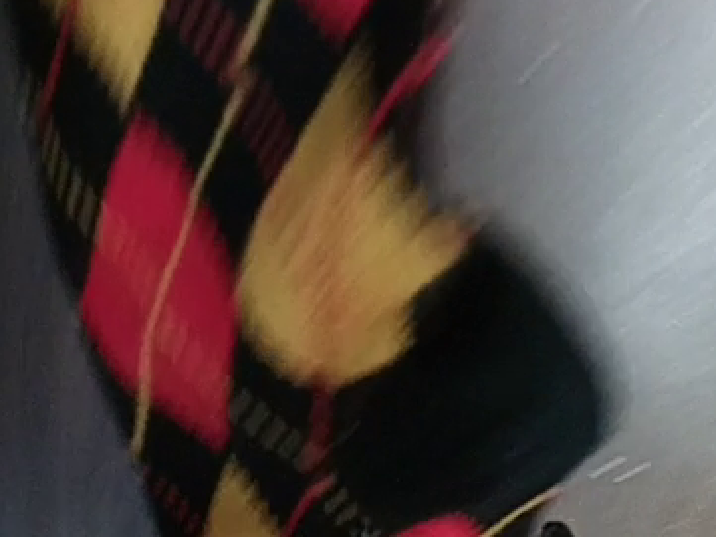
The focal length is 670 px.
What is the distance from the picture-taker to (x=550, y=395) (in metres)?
0.117

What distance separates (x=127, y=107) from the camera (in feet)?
0.348

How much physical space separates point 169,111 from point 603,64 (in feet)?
0.235

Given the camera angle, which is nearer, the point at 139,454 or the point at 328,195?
the point at 328,195

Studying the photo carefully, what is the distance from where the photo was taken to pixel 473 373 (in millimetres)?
116

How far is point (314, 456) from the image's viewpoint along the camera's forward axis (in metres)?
0.122

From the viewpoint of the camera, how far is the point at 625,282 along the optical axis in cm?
11.1

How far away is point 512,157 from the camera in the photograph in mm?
106

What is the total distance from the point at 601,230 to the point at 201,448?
0.280 feet

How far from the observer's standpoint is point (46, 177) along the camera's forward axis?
11.3cm

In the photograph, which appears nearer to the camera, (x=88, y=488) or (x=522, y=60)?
(x=522, y=60)

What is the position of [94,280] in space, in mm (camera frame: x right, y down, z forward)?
(-49, 3, 118)

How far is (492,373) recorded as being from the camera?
11.6 cm

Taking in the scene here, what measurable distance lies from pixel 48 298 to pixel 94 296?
11 mm

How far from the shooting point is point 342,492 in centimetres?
12.4

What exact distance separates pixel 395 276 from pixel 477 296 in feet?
0.047

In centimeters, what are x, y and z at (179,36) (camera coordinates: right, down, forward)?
(-3.0, -3.7, 10.1)

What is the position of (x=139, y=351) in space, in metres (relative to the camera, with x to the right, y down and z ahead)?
(-0.041, 0.016, 0.122)

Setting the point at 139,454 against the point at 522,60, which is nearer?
the point at 522,60

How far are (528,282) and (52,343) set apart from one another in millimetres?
92

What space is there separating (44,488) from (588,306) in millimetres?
123
